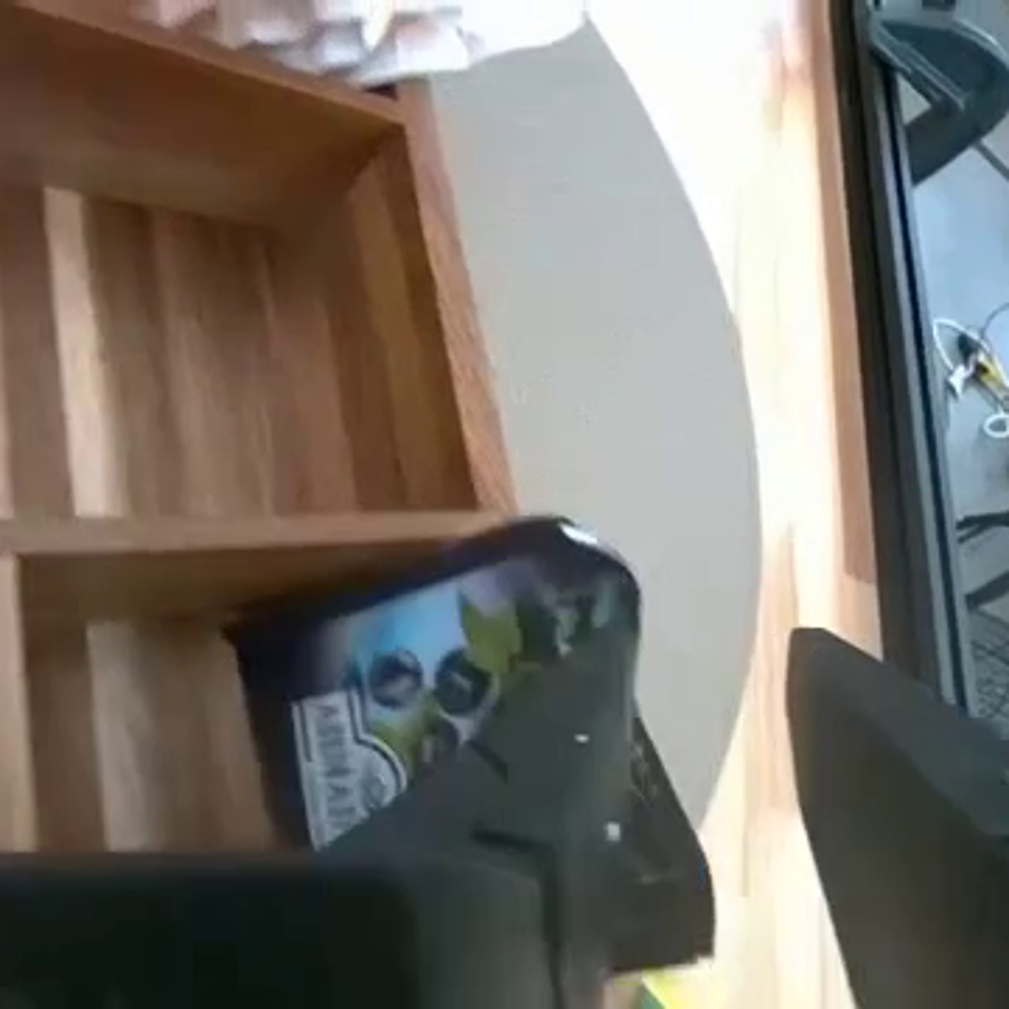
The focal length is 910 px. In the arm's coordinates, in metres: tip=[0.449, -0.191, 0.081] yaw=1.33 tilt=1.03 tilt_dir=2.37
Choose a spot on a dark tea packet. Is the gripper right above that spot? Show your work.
Dark tea packet: at (433, 688)
Spot straight below the gripper: (383, 774)
Error right in the picture ≈ -0.014 m (measured parallel to the ground, though from here the point appears right of the landing spot)
Error up in the picture ≈ 0.005 m
Picture right, in the arm's axes = (cos(yaw), sin(yaw)) = (cos(1.33), sin(1.33)) = (0.238, 0.971)
Picture up, in the arm's axes = (-sin(yaw), cos(yaw)) = (-0.971, 0.238)
Move = error right × picture right + error up × picture up = -0.014 × (0.238, 0.971) + 0.005 × (-0.971, 0.238) = (-0.008, -0.012) m
Goal = tip + move = (0.449, -0.191) + (-0.008, -0.012) = (0.441, -0.203) m
Distance to move = √((-0.008)² + (-0.012)²) = 0.014 m
Lined up (within 0.02 m)? 0.014 < 0.02, so yes
